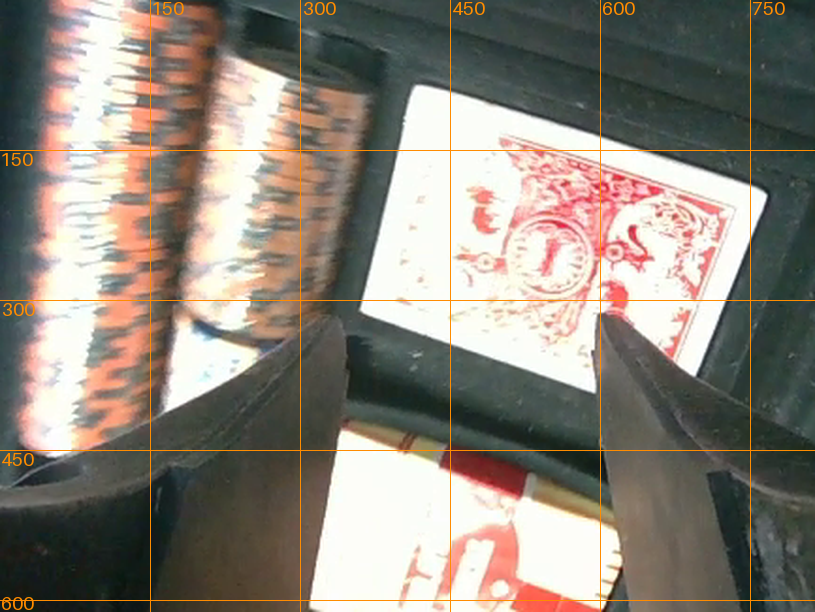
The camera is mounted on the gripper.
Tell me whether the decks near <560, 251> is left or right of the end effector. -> right
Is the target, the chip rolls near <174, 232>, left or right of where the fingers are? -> left
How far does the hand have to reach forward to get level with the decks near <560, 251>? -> approx. 4 centimeters
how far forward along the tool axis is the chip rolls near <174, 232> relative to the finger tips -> approx. 5 centimeters
